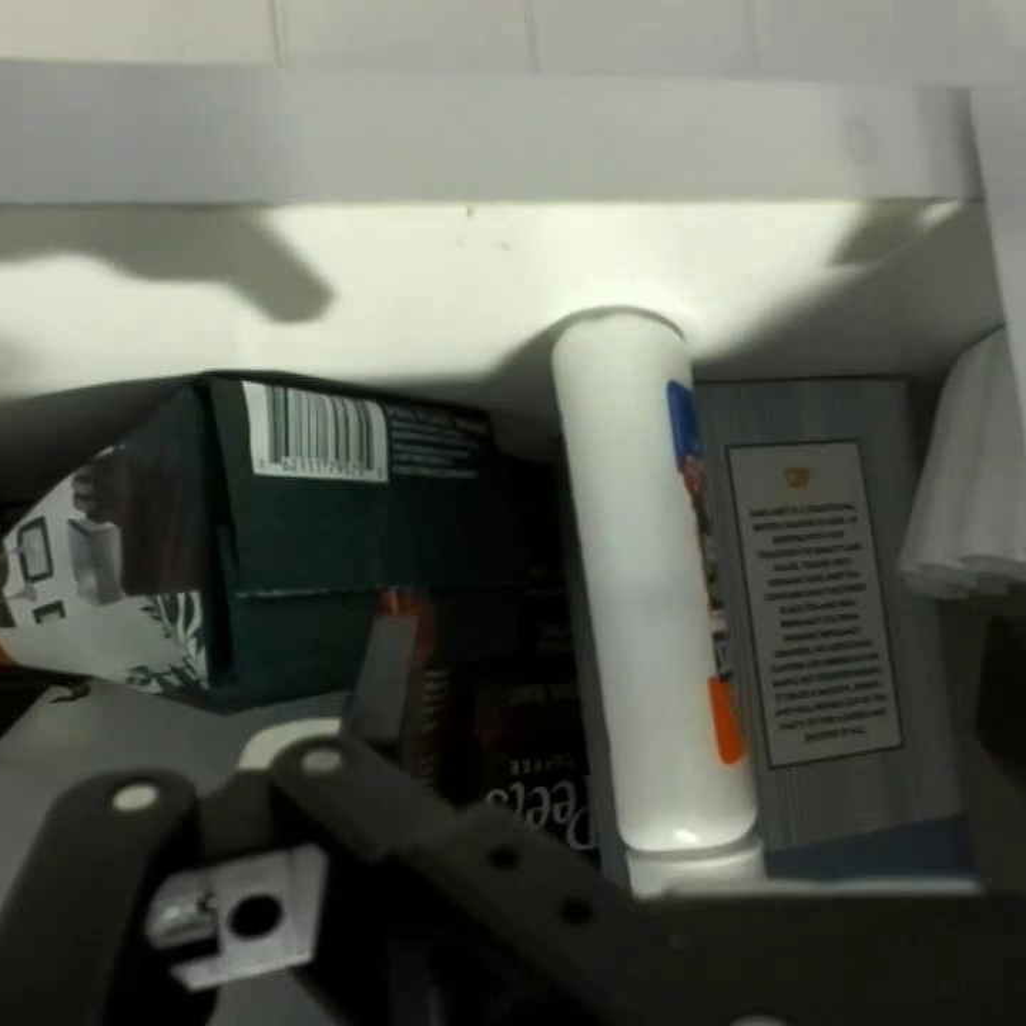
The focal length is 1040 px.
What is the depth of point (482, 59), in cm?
46.3
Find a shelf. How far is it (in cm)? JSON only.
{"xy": [445, 278], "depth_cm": 16.6}
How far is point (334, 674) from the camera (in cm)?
21.5
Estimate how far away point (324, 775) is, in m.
0.112
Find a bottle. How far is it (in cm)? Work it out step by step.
Pixel: (656, 600)
Edge pixels: (586, 594), (704, 578)
Span in the image = sqrt((704 - 586)^2 + (594 - 578)^2) = 119 px
Physical span ≈ 2.3 cm
Distance = focal length * physical span / span in the image = 1040 * 2.3 / 119 = 20.1 cm
